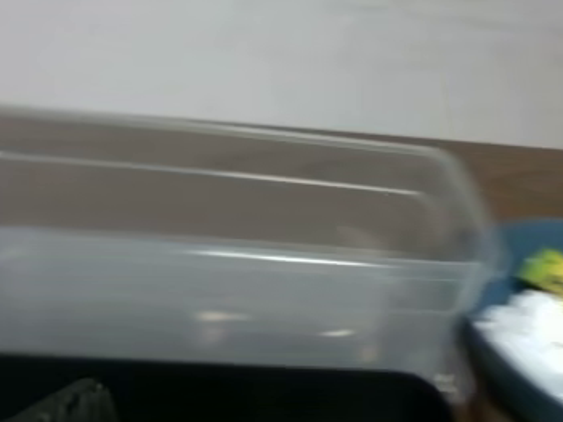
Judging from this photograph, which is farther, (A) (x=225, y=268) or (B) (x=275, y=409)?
(B) (x=275, y=409)

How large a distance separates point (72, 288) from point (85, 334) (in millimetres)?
32

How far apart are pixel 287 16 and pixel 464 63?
0.202 m

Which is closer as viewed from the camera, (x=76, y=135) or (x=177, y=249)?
(x=177, y=249)

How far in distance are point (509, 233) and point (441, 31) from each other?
0.946 ft

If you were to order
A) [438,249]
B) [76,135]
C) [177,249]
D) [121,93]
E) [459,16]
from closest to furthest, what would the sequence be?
[177,249]
[438,249]
[76,135]
[459,16]
[121,93]

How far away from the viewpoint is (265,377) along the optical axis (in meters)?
0.252

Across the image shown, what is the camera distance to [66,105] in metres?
0.603

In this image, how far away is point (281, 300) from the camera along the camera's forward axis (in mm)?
248

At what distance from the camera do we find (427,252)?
32.7 centimetres

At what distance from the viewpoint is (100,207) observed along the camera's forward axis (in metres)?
0.375

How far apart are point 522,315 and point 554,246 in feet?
0.262

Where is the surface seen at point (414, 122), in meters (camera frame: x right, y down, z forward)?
(0.159, -0.105, 0.607)

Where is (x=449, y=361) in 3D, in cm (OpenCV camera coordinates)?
(10.2, 9.1, 30.5)

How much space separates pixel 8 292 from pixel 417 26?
1.532 ft

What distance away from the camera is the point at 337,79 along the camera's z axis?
22.94 inches

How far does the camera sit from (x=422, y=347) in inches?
10.50

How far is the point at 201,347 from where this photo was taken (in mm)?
270

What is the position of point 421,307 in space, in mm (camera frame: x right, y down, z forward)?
(68, 47, 246)

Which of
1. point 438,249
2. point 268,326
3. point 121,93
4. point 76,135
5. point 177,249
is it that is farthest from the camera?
point 121,93

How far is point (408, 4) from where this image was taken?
540 mm

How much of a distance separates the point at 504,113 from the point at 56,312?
0.530 metres
